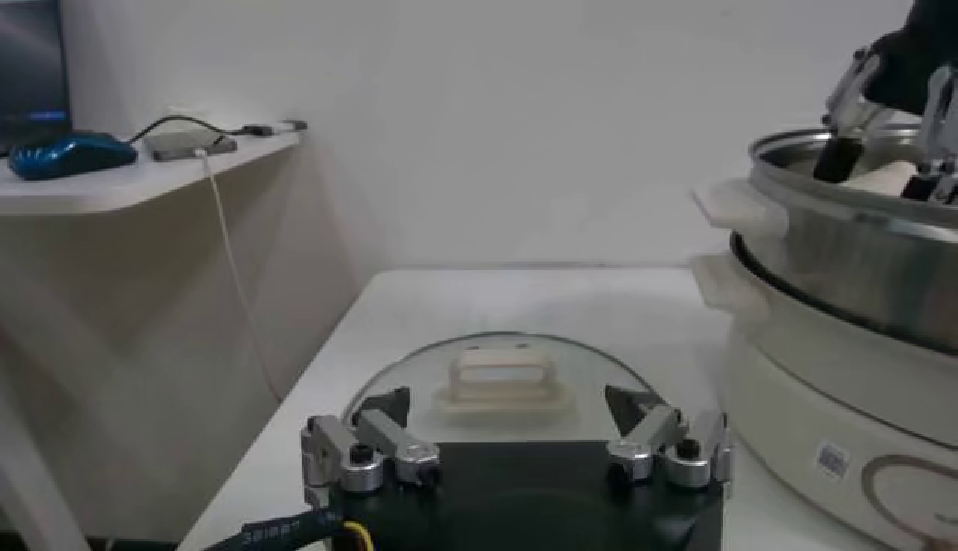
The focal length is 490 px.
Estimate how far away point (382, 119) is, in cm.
67.2
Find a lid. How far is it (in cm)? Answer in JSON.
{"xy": [503, 387], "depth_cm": 40.7}
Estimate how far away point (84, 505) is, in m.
1.08
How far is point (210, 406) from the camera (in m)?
0.92
